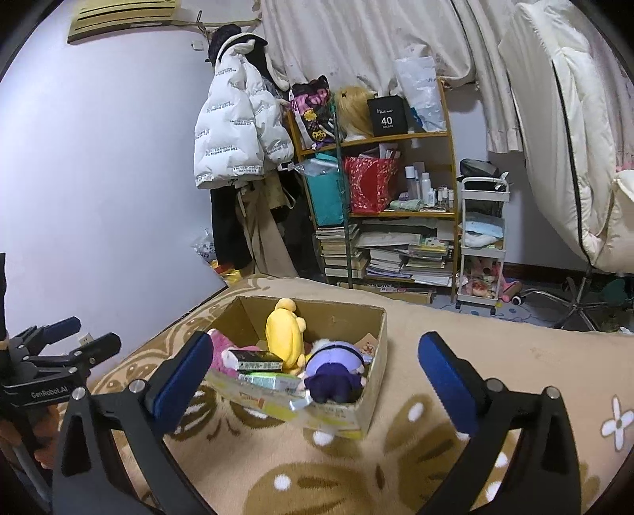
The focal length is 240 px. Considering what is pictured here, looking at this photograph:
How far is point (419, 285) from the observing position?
3.588ft

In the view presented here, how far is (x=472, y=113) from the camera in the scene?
79.6 centimetres

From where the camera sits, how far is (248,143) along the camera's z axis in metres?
0.862

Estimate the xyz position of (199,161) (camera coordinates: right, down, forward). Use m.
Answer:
(-0.472, -0.413, 0.856)

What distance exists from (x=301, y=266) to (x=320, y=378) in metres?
1.163

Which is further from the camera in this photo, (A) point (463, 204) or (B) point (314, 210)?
(B) point (314, 210)

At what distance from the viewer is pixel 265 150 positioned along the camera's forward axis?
38.20 inches

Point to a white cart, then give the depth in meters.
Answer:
[482,246], 0.798 meters

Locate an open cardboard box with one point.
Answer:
[375,400]

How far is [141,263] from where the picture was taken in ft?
3.432

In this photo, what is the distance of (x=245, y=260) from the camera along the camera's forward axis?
4.128ft

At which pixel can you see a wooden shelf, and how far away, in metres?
[403,214], 0.964 metres

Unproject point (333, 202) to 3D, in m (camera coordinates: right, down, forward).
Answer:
(0.077, -0.270, 1.058)

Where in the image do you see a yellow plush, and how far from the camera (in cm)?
(283, 337), 31.7 cm

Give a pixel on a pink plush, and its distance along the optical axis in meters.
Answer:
(218, 350), 0.313 meters

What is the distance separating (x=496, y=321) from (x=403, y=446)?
11.50 inches

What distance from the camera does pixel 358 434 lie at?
232 millimetres

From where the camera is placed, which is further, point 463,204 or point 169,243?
point 169,243

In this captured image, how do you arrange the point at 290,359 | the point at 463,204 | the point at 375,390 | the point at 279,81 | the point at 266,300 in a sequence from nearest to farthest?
the point at 375,390, the point at 290,359, the point at 266,300, the point at 463,204, the point at 279,81

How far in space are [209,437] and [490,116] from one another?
1.280 metres

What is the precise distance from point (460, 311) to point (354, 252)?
571 mm

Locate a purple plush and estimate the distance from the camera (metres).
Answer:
(337, 372), 0.219 metres

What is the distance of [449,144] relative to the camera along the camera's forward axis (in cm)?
72.2
